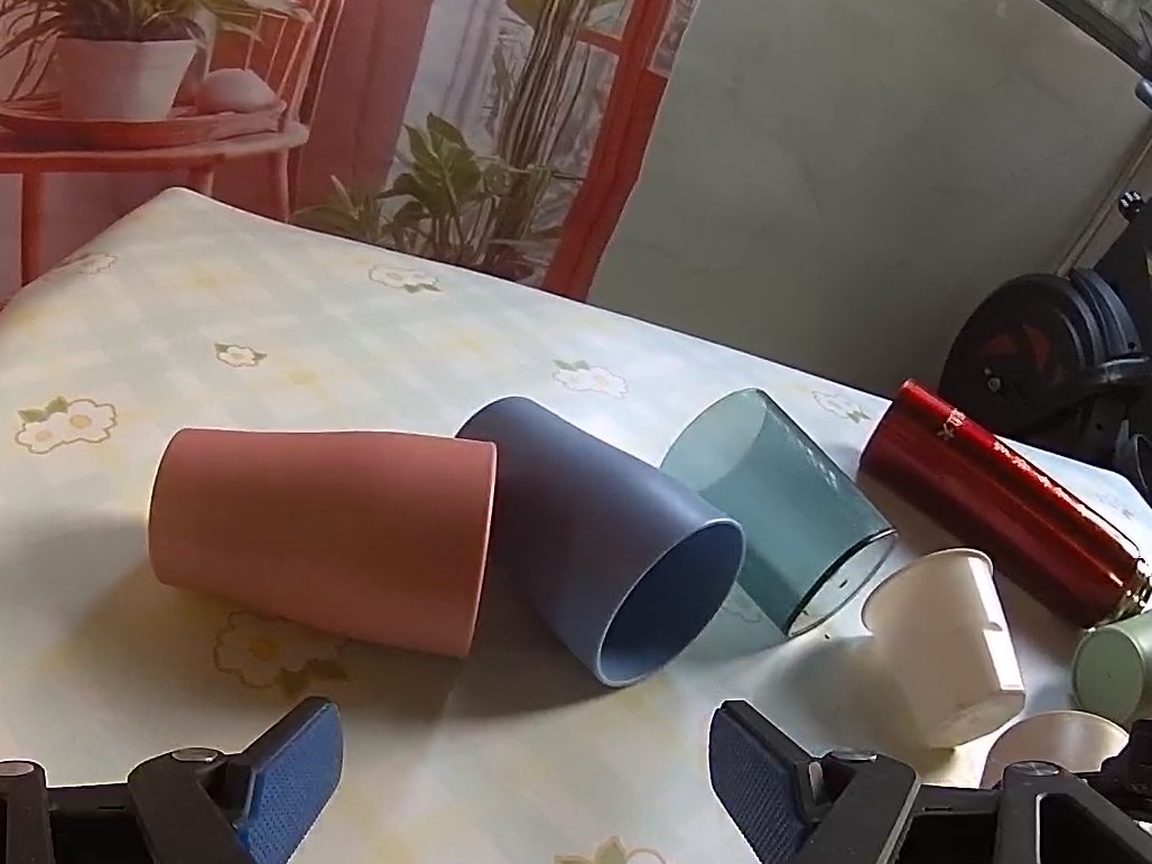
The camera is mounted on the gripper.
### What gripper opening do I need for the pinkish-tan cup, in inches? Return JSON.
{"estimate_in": 2.4}

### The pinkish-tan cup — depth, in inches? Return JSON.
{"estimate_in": 9.6}

